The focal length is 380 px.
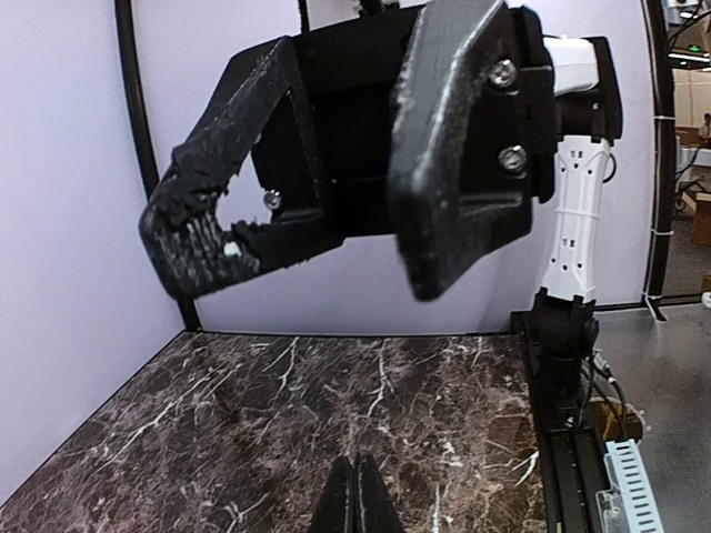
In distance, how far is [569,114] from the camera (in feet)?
1.171

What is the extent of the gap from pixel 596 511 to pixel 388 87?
1.387ft

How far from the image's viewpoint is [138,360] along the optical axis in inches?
28.03

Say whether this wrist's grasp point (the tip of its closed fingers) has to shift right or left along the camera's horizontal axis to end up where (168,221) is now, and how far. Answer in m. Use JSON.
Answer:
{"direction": "left", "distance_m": 0.033}

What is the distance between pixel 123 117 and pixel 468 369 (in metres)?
0.835

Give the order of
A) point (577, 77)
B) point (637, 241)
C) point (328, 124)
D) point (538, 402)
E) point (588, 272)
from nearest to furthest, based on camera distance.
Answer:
1. point (328, 124)
2. point (577, 77)
3. point (588, 272)
4. point (538, 402)
5. point (637, 241)

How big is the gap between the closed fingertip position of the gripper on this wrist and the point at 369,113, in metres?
0.103

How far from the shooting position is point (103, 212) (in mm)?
648

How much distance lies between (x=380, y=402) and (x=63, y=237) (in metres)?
0.609

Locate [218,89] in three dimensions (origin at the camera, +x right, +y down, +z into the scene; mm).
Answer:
(-31, -43, 81)

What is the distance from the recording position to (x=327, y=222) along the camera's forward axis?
0.117 m

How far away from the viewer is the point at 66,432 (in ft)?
1.664

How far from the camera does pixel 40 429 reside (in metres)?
0.457

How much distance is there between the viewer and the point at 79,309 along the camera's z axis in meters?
0.580

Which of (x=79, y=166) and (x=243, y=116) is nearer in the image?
(x=243, y=116)

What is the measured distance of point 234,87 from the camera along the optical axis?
0.079 metres

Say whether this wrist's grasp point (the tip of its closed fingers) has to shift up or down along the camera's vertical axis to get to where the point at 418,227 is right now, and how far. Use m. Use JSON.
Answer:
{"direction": "up", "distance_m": 0.058}

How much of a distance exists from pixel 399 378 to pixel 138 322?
551mm

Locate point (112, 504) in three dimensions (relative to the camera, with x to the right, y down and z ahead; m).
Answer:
(-0.305, 0.308, 0.366)

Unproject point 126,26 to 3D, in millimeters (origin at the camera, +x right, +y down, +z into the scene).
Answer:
(-484, -532, 624)

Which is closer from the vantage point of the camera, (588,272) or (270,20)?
(588,272)

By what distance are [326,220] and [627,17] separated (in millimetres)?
688

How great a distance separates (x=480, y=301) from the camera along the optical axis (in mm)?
693

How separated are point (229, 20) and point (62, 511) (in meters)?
0.857

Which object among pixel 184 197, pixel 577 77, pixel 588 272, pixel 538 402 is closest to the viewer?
pixel 184 197

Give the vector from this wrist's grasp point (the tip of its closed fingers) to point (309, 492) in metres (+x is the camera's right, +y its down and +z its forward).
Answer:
(-0.045, 0.204, 0.294)

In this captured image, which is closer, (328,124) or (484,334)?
(328,124)
